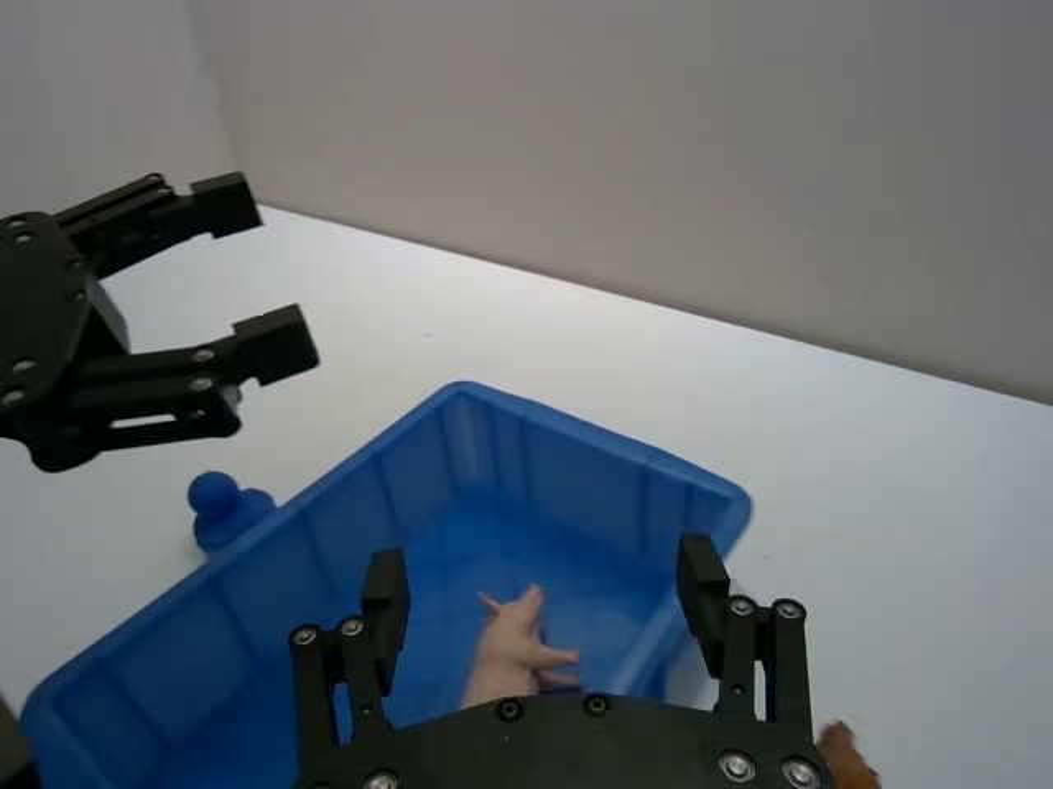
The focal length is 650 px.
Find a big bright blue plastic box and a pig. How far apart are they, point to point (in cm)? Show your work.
Big bright blue plastic box: at (502, 493), depth ≈ 38.7 cm
Pig: at (514, 664), depth ≈ 27.5 cm
Difference in the image plane ≈ 5.7 cm
Depth difference = 38.7 - 27.5 = 11.2 cm
Total distance = √(difference in the image plane² + depth difference²) = √(5.7² + 11.2²) = 12.6 cm
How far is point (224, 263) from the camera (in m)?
0.700
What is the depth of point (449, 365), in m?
0.517
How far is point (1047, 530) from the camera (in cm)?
34.4
